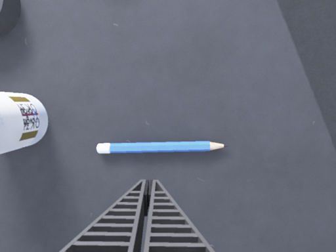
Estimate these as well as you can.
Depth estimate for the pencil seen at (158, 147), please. Somewhere near 223 millimeters.
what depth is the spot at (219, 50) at It's roughly 222 millimeters from the lens.
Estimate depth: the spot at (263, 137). I'd say 227 millimeters.
